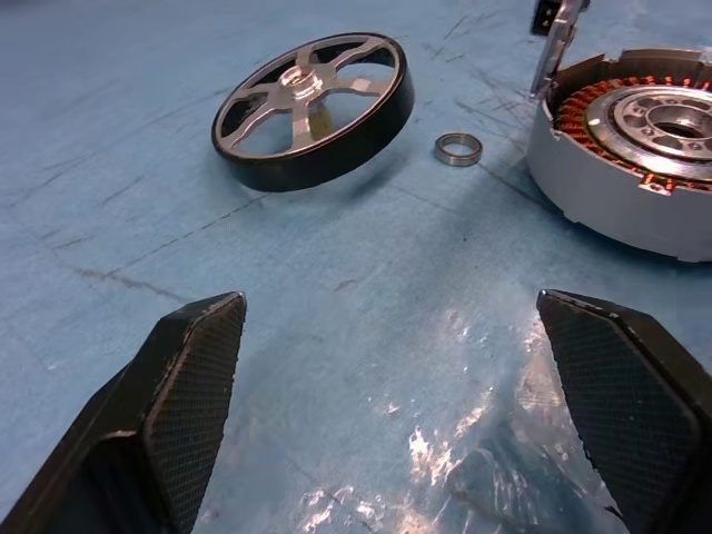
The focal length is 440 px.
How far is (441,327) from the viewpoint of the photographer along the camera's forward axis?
5.11 inches

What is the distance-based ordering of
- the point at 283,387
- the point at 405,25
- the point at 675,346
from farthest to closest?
the point at 405,25 > the point at 283,387 > the point at 675,346

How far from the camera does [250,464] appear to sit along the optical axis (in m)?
0.11

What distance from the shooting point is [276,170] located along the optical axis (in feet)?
0.52

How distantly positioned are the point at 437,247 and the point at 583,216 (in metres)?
0.05

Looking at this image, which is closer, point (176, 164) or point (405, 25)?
point (176, 164)

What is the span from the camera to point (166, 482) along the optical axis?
6.3 centimetres

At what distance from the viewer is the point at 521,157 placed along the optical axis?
0.602 feet

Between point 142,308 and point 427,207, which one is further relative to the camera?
point 427,207

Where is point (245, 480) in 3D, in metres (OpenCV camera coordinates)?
(-0.026, 0.050, 0.104)

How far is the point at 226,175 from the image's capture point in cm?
18.4

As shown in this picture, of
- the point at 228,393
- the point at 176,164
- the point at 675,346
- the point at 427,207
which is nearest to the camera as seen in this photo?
the point at 675,346

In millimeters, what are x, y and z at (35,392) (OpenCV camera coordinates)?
(-91, 35, 123)

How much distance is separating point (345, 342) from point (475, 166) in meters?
0.10

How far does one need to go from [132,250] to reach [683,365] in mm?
161

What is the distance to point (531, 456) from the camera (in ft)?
0.34

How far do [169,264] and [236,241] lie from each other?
24 mm

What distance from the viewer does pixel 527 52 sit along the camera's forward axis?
24.8 centimetres

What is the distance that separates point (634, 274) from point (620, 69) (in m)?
0.09

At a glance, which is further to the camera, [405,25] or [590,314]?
[405,25]

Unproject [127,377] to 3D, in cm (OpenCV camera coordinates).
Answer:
(-3.5, 1.7, 6.6)

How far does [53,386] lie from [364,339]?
9.0 cm

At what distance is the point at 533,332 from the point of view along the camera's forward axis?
0.418 feet
